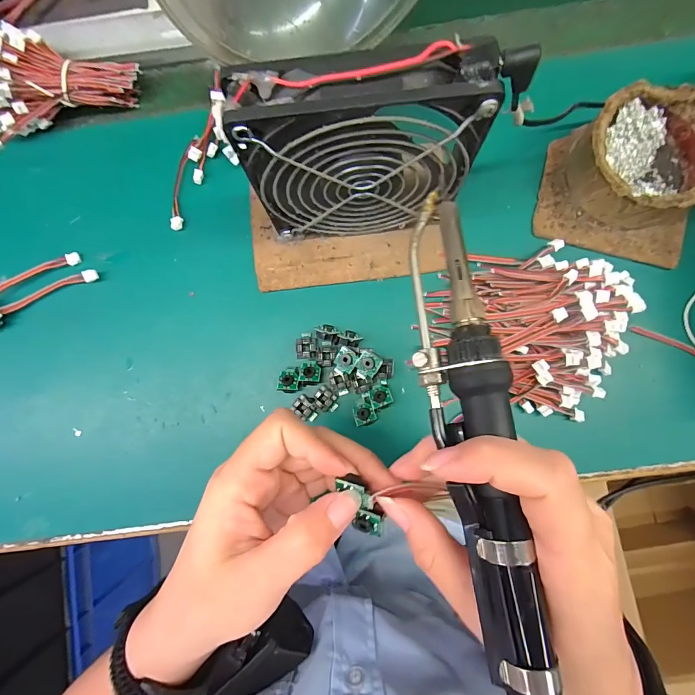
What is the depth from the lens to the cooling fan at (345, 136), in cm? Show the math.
Edge pixels: (222, 129), (504, 97)
True size across the view ≈ 16.1 cm
Size in the image = √((504 - 222)² + (129 - 97)²) = 284 px
Focal length ≈ 370 px
Depth = focal length · true size / size in the image = 370 · 16.1 / 284 = 21.0 cm
